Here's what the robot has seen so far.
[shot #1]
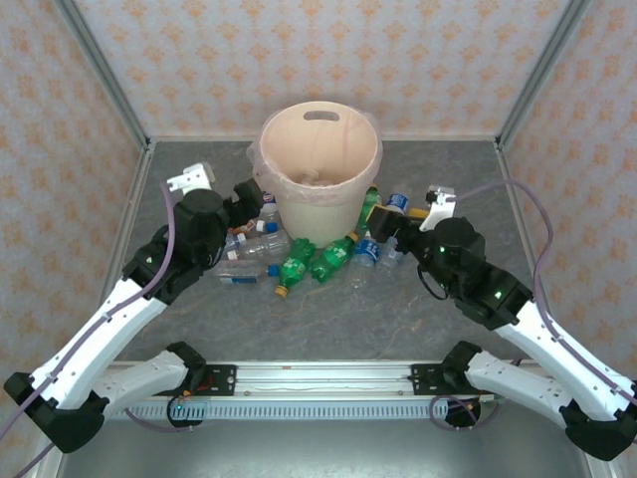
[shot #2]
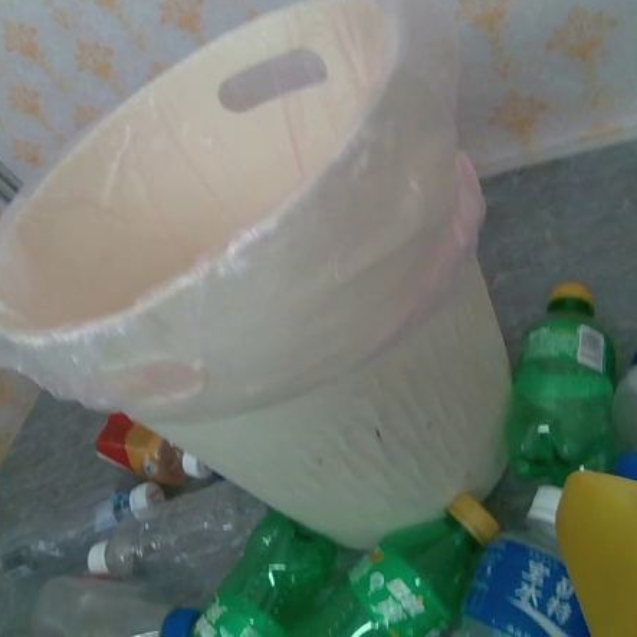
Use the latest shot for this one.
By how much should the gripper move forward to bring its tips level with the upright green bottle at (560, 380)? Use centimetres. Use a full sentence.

The along-axis distance from the fingertips to the upright green bottle at (560, 380) works out to 23 cm.

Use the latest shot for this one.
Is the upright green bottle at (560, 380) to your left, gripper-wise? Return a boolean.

False

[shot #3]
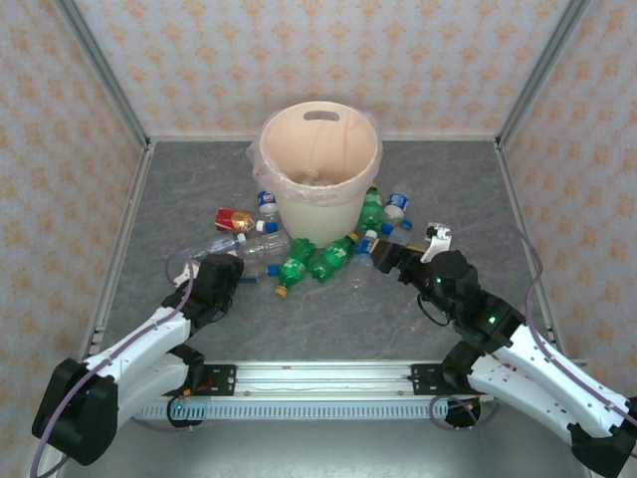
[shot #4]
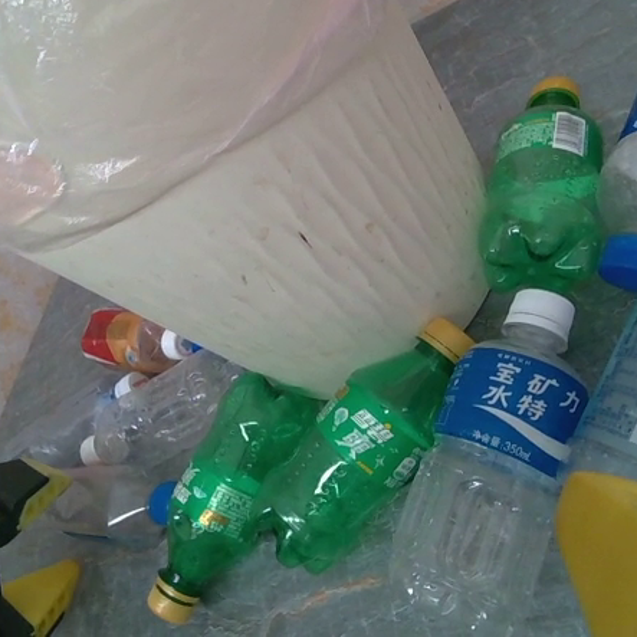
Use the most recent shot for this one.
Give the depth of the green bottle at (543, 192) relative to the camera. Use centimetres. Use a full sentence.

Judging by eye, the green bottle at (543, 192) is 30 cm from the camera.

